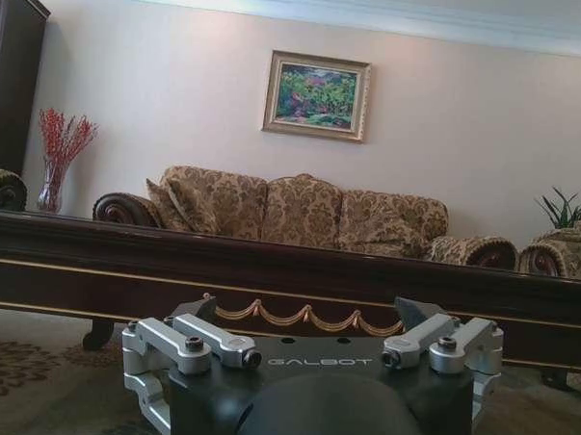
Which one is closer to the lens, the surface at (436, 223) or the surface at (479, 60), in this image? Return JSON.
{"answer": "surface at (436, 223)"}
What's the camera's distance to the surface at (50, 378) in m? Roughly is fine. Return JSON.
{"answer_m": 1.2}
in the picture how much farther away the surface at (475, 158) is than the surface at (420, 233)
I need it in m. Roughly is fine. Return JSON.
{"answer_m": 0.4}
